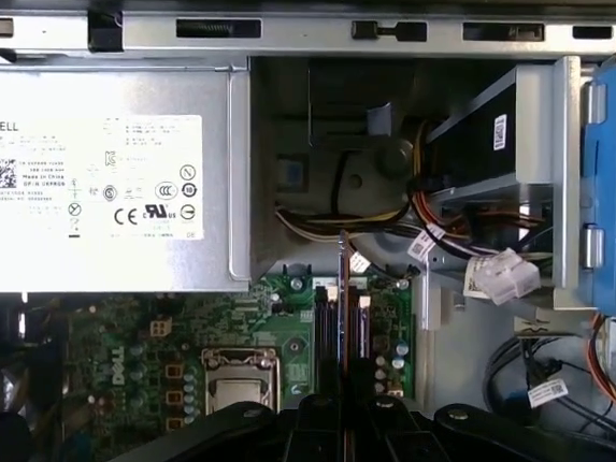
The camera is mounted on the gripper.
The estimated depth of the spot at pixel x=195, y=143 from the camera is 147 mm.
The camera sees the power supply @ x=105, y=179 at a depth of 147 mm.
Of the two, the spot at pixel x=257, y=171 and the spot at pixel x=399, y=405, the one nearest the camera is the spot at pixel x=399, y=405.
